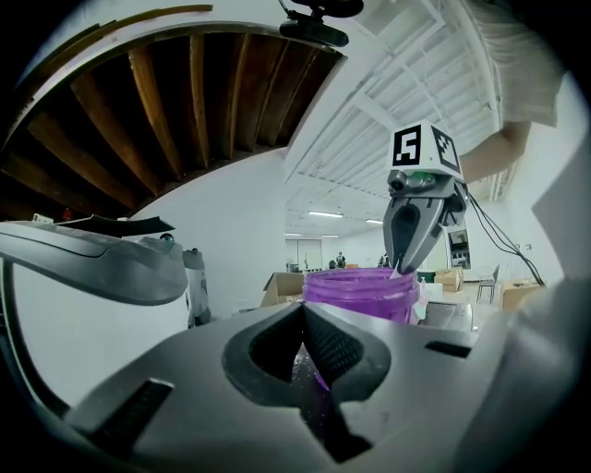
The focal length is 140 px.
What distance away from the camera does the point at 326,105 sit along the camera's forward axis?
1.004 metres

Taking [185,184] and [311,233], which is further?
[311,233]

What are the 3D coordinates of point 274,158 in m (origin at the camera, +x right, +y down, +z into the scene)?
(-0.305, -0.963, 1.629)

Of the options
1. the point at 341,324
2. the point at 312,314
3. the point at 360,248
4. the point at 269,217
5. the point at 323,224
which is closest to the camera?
the point at 341,324

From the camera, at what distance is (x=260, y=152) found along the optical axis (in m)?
1.490

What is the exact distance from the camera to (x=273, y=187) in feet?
5.361

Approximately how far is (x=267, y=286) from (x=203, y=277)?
1.543 ft

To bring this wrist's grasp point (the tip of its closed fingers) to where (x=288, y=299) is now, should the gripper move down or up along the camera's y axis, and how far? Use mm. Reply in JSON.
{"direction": "down", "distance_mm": 424}

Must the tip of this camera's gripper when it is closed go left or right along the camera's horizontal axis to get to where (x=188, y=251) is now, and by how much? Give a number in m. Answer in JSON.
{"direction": "left", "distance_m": 0.723}

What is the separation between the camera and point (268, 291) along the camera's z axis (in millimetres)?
961

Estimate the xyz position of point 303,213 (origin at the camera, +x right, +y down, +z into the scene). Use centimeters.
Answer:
(13.5, -60.9, 410.5)

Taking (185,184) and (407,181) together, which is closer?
(407,181)

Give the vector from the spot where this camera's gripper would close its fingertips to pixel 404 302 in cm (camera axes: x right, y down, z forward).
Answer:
(10.0, 1.7, 0.5)

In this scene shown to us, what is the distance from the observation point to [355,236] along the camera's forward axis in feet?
18.951

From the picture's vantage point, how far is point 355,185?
2905 millimetres

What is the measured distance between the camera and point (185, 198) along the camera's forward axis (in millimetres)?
1104

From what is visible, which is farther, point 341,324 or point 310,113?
point 310,113

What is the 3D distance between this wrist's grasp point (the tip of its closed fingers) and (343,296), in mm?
44

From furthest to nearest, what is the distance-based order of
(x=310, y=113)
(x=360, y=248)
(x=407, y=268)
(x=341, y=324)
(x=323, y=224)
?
(x=360, y=248), (x=323, y=224), (x=310, y=113), (x=407, y=268), (x=341, y=324)

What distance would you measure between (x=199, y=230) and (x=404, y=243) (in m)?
1.499

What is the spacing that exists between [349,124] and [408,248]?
6.431 ft

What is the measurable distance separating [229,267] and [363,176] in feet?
9.271

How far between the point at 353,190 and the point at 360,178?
418 mm

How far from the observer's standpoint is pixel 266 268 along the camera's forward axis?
1555 millimetres

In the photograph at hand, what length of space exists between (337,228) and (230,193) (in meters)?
4.476

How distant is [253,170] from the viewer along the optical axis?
148.0cm

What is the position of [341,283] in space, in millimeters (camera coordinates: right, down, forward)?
(43, 50, 136)
